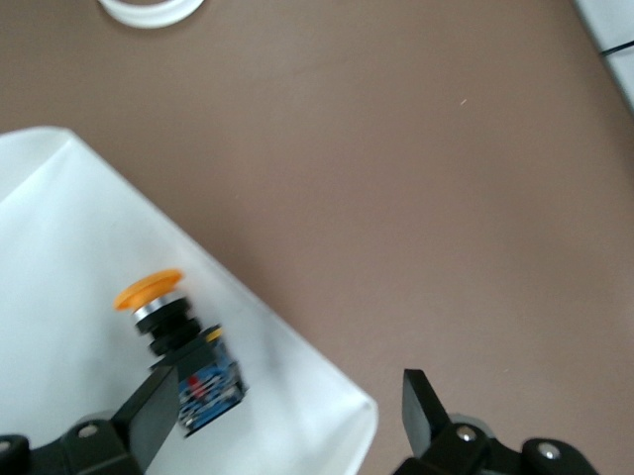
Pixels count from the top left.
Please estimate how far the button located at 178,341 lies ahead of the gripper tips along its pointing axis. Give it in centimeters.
3.0 centimeters
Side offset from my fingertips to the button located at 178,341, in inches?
left: 2.4 inches
